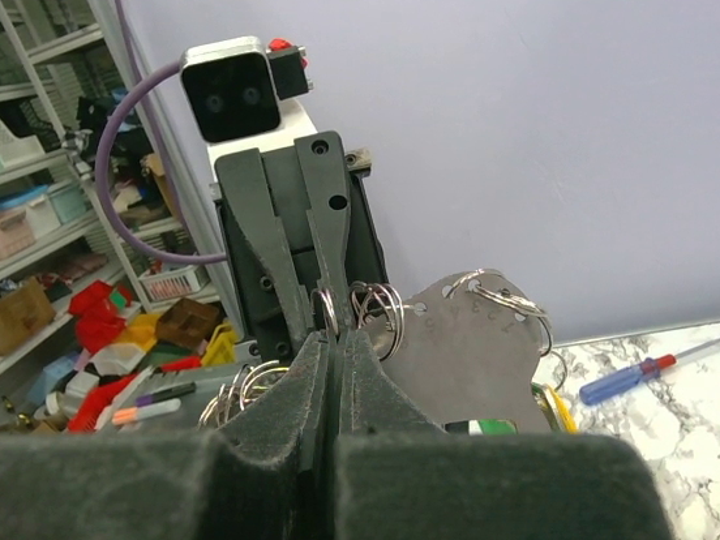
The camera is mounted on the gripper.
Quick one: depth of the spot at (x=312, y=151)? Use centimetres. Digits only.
23.3
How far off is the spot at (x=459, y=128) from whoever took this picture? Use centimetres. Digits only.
65.6
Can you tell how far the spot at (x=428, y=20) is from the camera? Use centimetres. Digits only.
60.6
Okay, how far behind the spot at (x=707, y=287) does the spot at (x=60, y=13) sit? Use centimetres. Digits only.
156.4
